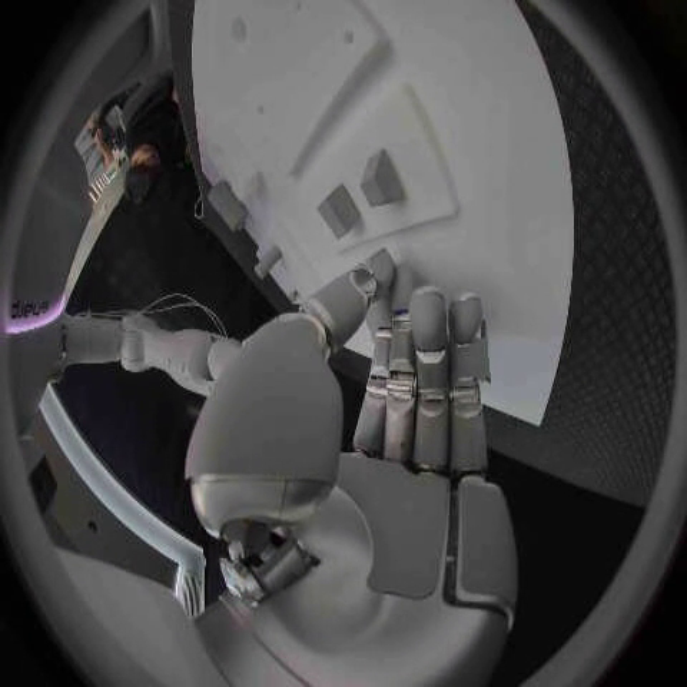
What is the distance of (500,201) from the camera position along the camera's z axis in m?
0.06

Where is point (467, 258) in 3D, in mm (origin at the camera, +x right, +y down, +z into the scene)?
(67, -38, 90)

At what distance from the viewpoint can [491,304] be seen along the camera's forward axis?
9.6 cm

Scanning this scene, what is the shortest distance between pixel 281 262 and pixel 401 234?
18.9 cm

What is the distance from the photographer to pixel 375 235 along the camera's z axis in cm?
11.5

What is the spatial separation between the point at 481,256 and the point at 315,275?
0.18 m

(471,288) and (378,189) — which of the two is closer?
(378,189)

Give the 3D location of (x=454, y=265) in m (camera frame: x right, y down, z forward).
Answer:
(0.064, -0.037, 0.099)

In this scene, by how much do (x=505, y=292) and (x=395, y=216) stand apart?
2.79 inches

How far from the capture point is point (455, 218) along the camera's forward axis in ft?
0.26

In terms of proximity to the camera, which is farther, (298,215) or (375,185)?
(298,215)

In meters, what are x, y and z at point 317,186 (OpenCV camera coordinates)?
(-0.020, -0.089, 0.119)

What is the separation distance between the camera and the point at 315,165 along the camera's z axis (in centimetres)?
11.1

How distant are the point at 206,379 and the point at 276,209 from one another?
316 mm

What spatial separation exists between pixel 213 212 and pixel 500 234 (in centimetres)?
55.4

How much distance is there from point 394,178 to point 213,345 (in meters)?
0.40

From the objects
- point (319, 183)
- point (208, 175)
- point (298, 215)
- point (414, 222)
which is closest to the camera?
point (414, 222)

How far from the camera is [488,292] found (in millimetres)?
93

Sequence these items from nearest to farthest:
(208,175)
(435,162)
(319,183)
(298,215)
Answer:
(435,162) → (319,183) → (298,215) → (208,175)

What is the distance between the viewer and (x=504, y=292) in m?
0.09

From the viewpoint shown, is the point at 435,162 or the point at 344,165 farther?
the point at 344,165

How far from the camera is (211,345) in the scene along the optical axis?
1.160ft

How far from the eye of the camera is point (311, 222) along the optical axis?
15.8 cm
